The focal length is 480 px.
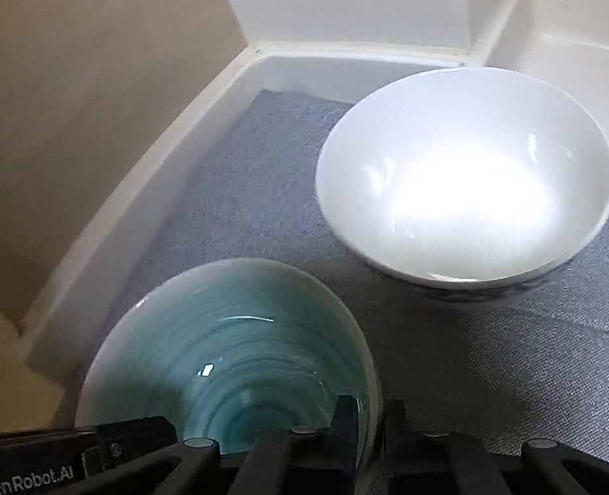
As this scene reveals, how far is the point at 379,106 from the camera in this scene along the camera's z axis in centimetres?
21.1

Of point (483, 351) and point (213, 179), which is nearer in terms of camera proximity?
point (483, 351)

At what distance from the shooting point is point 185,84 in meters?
0.276

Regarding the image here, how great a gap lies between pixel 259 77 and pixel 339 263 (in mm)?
143

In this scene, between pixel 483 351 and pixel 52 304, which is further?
pixel 52 304

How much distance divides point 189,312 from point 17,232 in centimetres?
11.2

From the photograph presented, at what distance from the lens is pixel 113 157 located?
0.250 meters

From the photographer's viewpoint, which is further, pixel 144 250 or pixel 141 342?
pixel 144 250

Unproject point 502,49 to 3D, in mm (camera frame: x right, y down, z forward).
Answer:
(108, -116, 247)

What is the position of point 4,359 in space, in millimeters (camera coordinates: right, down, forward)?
(-214, 70, 290)

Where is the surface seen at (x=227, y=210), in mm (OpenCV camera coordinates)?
(-43, -21, 269)

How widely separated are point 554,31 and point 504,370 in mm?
249

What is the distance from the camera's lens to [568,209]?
16.9 centimetres

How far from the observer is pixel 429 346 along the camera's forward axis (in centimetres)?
19.1

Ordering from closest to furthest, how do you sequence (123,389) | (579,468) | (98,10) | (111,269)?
(579,468), (123,389), (98,10), (111,269)

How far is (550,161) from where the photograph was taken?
18.0 centimetres

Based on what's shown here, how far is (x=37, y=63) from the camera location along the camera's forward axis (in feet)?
0.643

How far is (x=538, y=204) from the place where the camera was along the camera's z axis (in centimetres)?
18.7

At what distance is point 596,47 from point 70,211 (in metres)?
0.342

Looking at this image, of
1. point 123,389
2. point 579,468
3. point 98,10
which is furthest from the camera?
point 98,10

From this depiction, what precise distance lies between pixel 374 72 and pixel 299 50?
5.1 cm

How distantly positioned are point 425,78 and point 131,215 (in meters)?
0.165

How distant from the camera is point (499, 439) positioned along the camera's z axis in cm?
15.8
